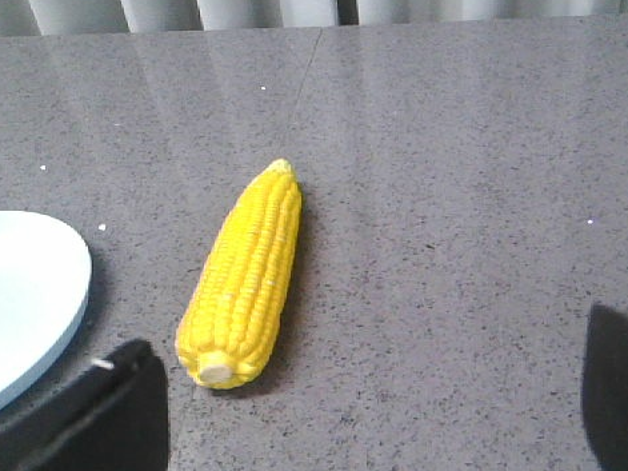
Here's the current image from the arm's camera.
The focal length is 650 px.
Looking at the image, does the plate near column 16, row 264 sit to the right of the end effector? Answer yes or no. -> no
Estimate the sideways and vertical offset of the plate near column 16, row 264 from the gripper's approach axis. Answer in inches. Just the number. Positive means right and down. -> [-9.2, 4.7]
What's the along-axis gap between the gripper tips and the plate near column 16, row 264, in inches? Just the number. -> 11.5
